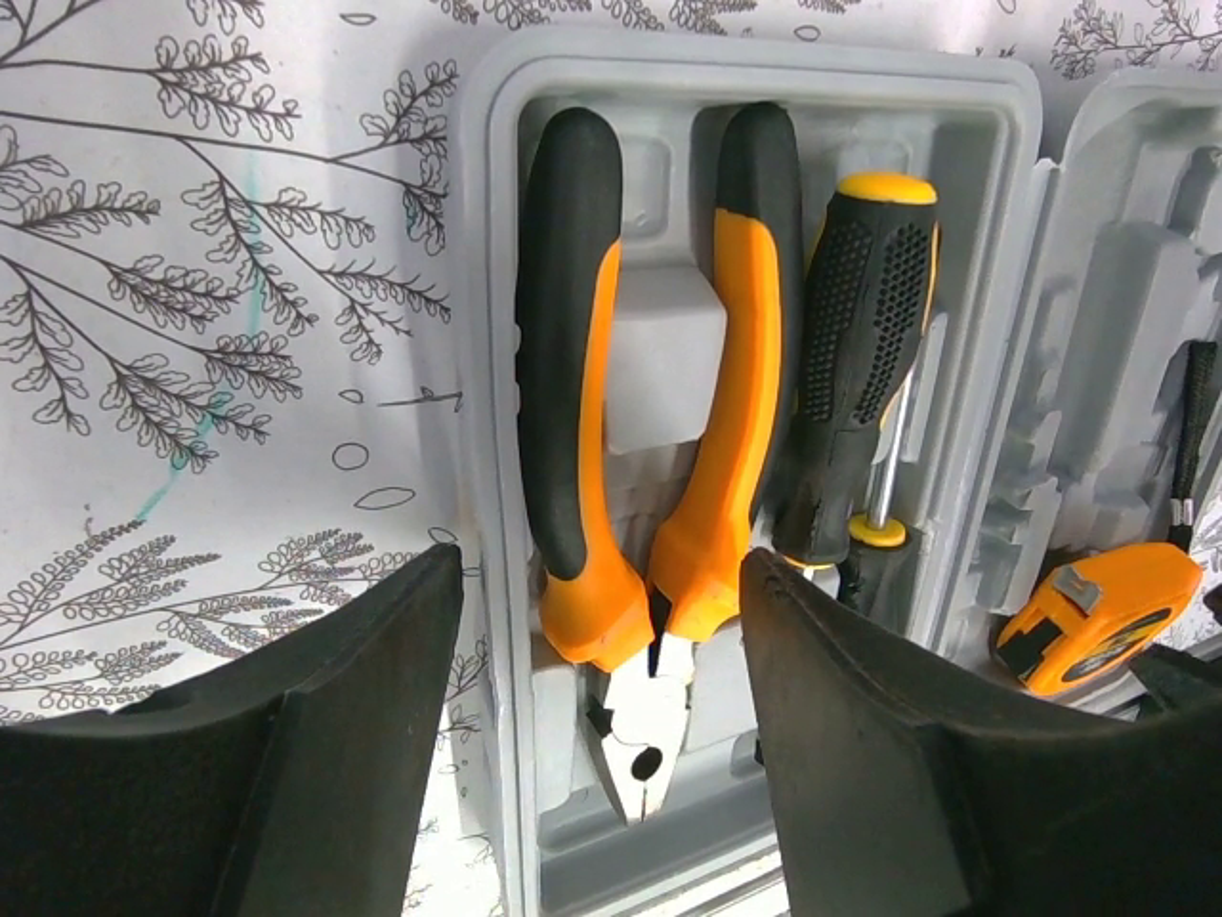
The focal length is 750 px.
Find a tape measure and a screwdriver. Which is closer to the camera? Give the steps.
Tape measure: pixel (1100, 606), depth ≈ 22.2 cm
Screwdriver: pixel (867, 295), depth ≈ 13.6 cm
Comparison: 13.6 < 22.2
Closer: screwdriver
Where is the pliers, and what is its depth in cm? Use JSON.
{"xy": [613, 619], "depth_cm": 14.9}
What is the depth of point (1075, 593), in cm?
22.6
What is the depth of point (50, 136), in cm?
10.2
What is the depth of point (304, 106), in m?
0.114
